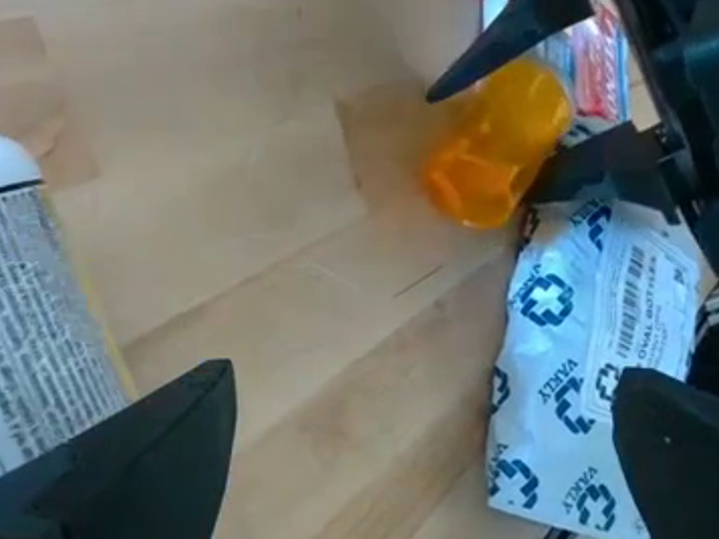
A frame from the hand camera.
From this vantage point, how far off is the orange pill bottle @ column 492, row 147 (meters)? approximately 0.295 m
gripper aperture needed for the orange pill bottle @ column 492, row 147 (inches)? approximately 1.9 in
